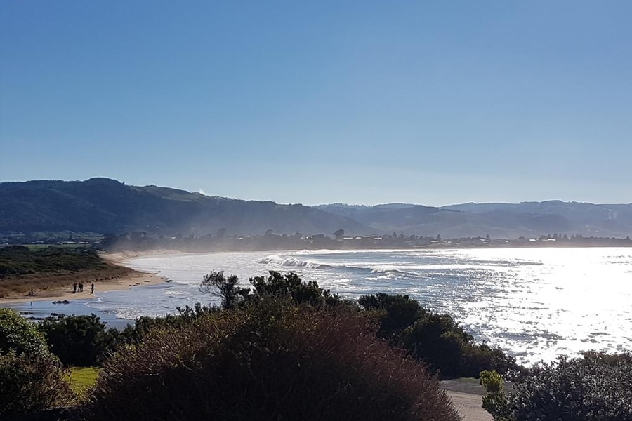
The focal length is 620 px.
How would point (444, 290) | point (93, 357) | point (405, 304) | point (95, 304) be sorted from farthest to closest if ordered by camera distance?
point (444, 290)
point (95, 304)
point (405, 304)
point (93, 357)

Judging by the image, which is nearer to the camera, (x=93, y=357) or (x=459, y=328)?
(x=93, y=357)

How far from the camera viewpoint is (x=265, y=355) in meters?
5.38

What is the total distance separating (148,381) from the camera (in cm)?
546

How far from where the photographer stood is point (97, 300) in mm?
45219

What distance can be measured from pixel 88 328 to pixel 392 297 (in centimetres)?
1053

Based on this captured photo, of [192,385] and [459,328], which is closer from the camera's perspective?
[192,385]

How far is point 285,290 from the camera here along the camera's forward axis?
17344 millimetres

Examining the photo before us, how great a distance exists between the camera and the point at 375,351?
19.1ft

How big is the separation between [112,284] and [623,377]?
58.8 meters

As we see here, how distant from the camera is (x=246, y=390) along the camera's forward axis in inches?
207

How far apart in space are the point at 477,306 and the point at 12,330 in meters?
34.4

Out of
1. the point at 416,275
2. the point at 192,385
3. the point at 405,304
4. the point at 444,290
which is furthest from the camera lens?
the point at 416,275

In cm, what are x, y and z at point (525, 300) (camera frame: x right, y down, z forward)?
(1542, 664, 4550)

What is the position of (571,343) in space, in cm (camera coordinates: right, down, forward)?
(1158, 602, 2797)

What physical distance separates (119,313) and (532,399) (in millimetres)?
32679

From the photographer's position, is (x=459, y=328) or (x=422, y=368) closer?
(x=422, y=368)

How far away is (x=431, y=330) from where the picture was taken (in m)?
18.1

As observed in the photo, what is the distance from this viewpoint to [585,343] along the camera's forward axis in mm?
27938

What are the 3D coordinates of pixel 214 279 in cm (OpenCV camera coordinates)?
(-384, 262, 2341)

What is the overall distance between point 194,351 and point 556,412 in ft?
11.9

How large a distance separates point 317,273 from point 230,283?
1982 inches

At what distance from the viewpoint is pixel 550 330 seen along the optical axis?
31.7m
